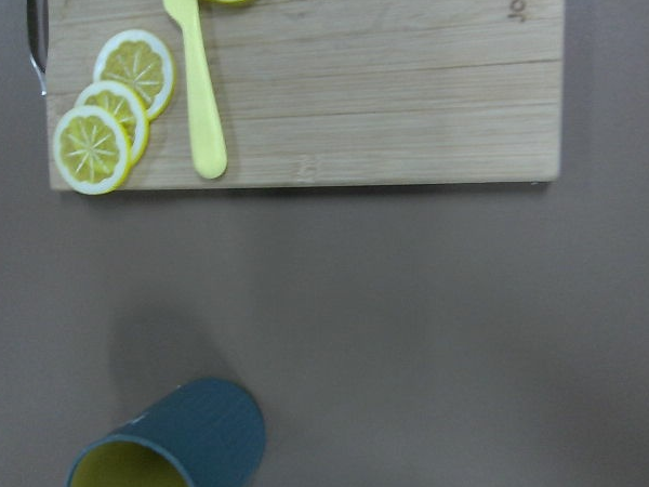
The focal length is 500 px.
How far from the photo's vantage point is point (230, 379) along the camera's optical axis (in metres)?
0.35

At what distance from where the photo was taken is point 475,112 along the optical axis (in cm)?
27.7

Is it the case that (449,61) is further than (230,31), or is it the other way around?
(230,31)

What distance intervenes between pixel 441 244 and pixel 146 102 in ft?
0.68

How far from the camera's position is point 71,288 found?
374 mm

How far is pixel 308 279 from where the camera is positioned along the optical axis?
1.077ft

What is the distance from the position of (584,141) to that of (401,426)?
0.675 feet

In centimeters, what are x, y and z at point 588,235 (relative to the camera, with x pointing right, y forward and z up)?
(15.2, 28.4, 0.5)

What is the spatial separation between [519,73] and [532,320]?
14.3 centimetres

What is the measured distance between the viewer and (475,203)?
297mm

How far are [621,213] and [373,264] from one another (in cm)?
14.5

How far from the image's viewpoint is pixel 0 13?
1.202 feet

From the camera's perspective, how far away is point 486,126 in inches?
10.88

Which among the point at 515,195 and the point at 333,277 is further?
the point at 333,277

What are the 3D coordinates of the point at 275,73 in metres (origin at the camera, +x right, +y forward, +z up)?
(-0.030, 0.302, 0.103)

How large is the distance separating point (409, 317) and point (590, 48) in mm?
186

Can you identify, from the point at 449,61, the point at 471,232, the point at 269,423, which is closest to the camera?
the point at 449,61

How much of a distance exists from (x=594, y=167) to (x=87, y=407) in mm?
384

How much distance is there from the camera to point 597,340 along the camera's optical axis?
0.29 meters

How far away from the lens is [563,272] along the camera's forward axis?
290 mm

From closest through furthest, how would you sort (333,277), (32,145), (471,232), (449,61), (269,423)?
1. (449,61)
2. (471,232)
3. (333,277)
4. (269,423)
5. (32,145)

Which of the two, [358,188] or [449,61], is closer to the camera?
[449,61]

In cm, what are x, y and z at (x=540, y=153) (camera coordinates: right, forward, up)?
(11.8, 27.1, 5.0)
